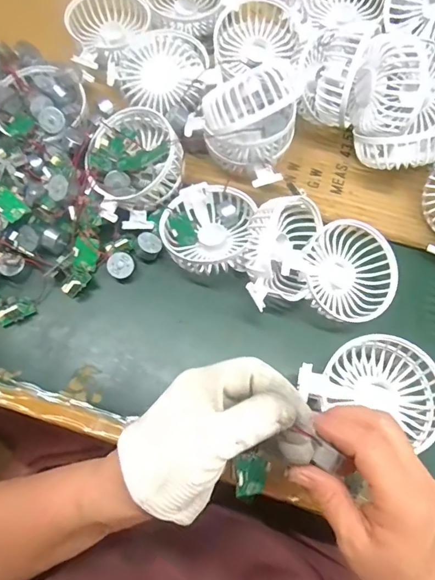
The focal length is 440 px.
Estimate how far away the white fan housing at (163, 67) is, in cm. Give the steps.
Edges: (116, 66), (209, 66)
Real span ≈ 9.2 cm
Span in pixels = 209 - 116 = 93 px
Distance from the camera = focal length * real span / span in pixels = 440 * 9.2 / 93 = 43.5 cm
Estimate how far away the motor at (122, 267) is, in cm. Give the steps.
Edges: (105, 265), (135, 265)
Real span ≈ 2.7 cm
Span in pixels = 135 - 105 = 30 px
Distance from the camera = focal length * real span / span in pixels = 440 * 2.7 / 30 = 39.6 cm
